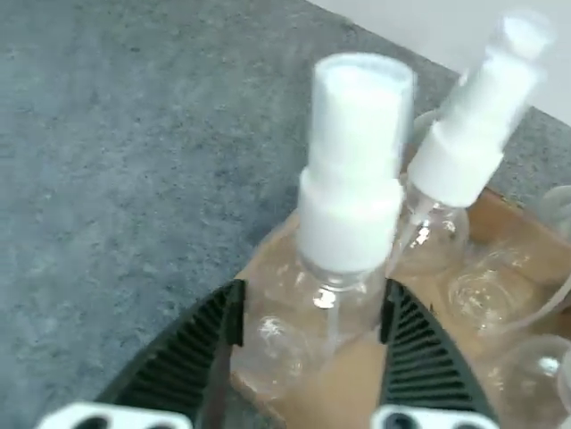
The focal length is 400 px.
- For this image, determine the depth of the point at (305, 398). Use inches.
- 7.4 in
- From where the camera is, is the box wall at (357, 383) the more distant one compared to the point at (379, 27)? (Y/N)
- N
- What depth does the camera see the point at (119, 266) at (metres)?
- 0.213 m
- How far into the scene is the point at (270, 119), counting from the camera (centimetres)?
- 28.4 cm
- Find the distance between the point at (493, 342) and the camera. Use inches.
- 8.3 in
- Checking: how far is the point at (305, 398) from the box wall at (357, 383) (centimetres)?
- 2.6 cm
